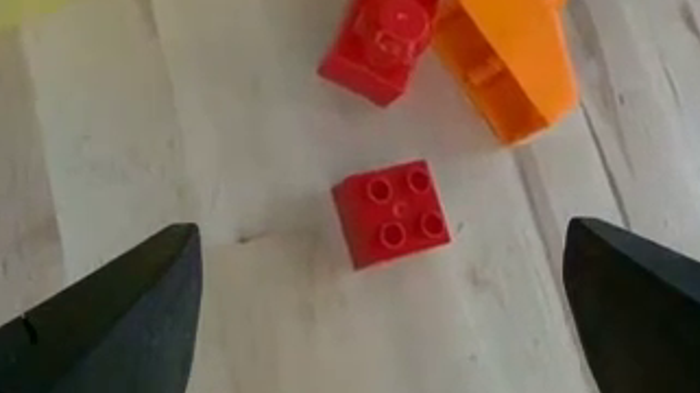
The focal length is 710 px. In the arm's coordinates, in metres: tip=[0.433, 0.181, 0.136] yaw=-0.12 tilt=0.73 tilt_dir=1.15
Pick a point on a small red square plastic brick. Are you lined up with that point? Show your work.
Small red square plastic brick: pixel (387, 199)
Where the gripper would land, going straight down: (255, 328)
Error right in the image ≈ 0.041 m
Error up in the image ≈ 0.043 m
Image right, in the arm's axes = (cos(yaw), sin(yaw)) = (cos(-0.12), sin(-0.12)) = (0.993, -0.120)
Image up, in the arm's axes = (-sin(yaw), cos(yaw)) = (0.120, 0.993)
Move = error right × image right + error up × image up = 0.041 × (0.993, -0.120) + 0.043 × (0.120, 0.993) = (0.046, 0.038) m
Goal = tip + move = (0.433, 0.181) + (0.046, 0.038) = (0.479, 0.219) m
Distance to move = √(0.046² + 0.038²) = 0.060 m
Lined up (within 0.02 m)? 0.060 ≥ 0.02, so no
